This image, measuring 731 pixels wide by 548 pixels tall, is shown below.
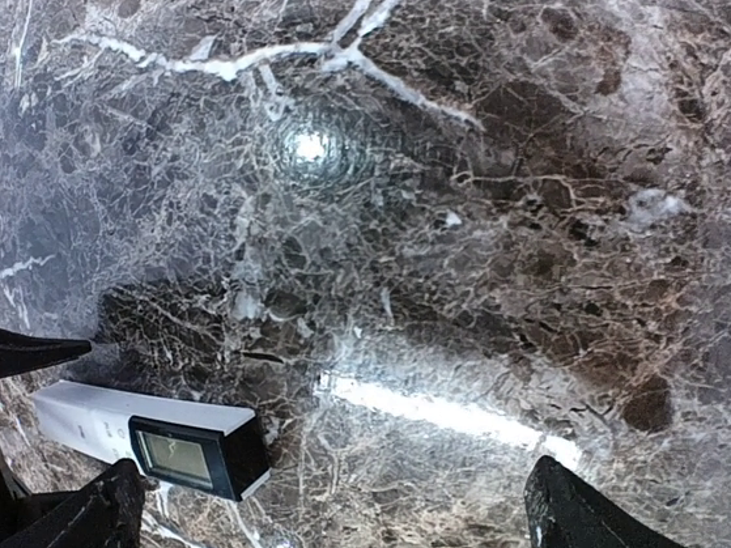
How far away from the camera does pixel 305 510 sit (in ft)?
0.53

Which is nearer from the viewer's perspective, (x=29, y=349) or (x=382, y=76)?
(x=382, y=76)

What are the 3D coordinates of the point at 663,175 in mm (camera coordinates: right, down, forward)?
(77, -24, 96)

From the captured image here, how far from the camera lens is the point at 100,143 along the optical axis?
0.569ft

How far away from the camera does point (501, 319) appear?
0.393ft

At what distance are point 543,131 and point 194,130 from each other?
0.389ft

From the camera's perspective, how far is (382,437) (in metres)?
0.14

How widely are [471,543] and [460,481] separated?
0.03 m

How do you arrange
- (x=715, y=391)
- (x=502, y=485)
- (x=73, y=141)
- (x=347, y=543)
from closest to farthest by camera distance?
(x=715, y=391)
(x=502, y=485)
(x=347, y=543)
(x=73, y=141)

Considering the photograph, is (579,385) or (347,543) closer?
(579,385)

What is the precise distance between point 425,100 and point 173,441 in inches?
5.70

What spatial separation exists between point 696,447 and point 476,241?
93mm

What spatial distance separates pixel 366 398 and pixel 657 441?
0.09 metres

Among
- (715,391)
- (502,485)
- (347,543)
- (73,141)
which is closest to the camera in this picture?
(715,391)

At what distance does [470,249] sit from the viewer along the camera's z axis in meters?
0.12

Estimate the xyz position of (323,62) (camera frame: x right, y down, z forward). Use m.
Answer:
(-0.012, -0.065, 0.127)

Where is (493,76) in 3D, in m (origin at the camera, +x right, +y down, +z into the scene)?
(0.035, -0.052, 0.109)

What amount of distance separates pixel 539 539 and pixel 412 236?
8.7 cm

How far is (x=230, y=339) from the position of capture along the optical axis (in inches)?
6.26

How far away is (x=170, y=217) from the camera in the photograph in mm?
161

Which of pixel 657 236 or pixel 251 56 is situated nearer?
pixel 657 236

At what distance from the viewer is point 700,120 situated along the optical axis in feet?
0.29

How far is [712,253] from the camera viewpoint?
0.309 ft
